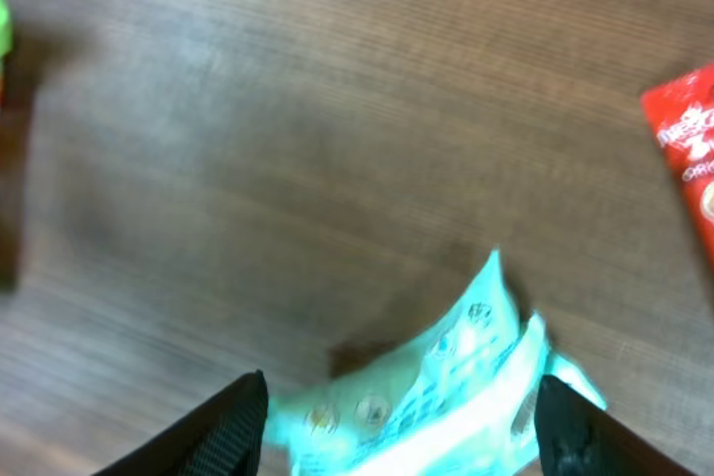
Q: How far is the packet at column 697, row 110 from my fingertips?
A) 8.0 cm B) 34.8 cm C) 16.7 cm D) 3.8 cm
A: C
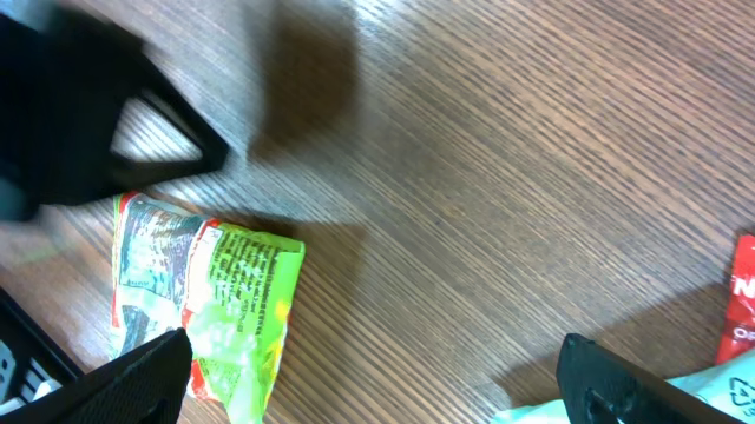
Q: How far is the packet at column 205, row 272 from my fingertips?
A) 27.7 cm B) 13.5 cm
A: B
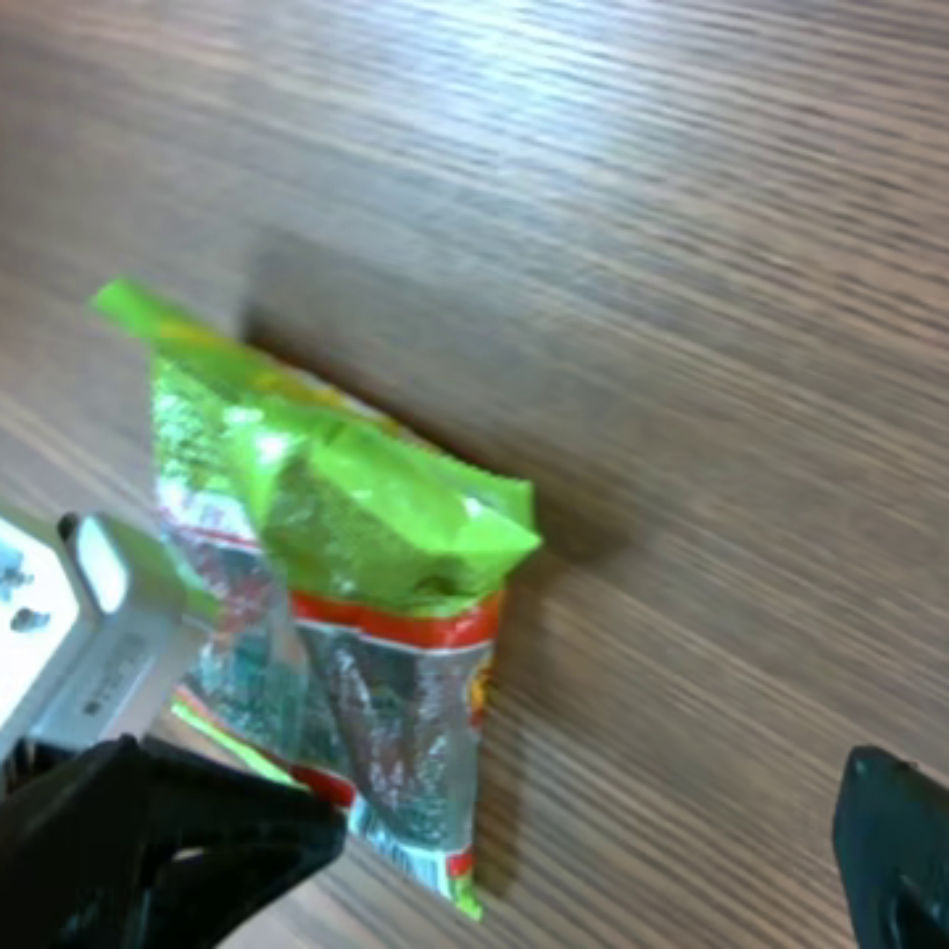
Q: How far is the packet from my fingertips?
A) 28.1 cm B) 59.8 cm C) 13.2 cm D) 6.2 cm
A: C
